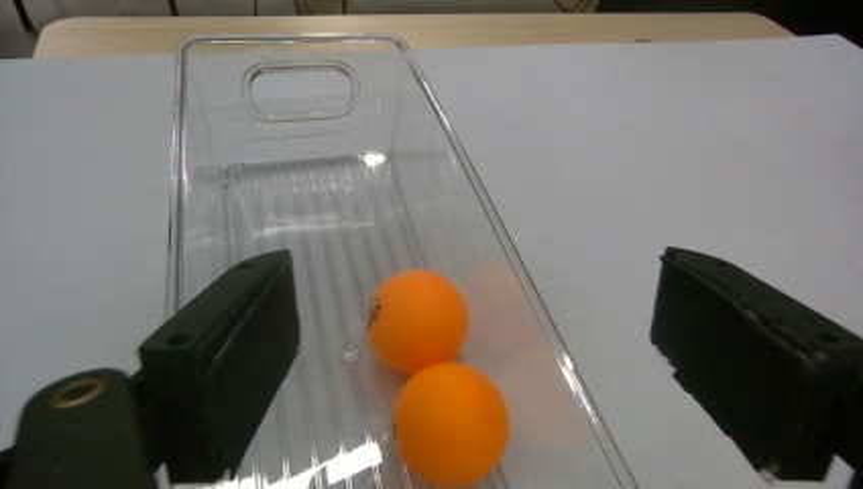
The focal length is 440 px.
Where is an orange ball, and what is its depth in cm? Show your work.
Location: (450, 418)
Edge pixels: (393, 424), (507, 424)
Size in pixels = 507 - 393 = 114 px
True size ~ 3.7 cm
Depth = focal length * true size / size in pixels = 440 * 3.7 / 114 = 14.3 cm
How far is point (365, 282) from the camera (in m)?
0.21
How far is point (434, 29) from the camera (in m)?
0.42
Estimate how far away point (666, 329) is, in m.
0.09
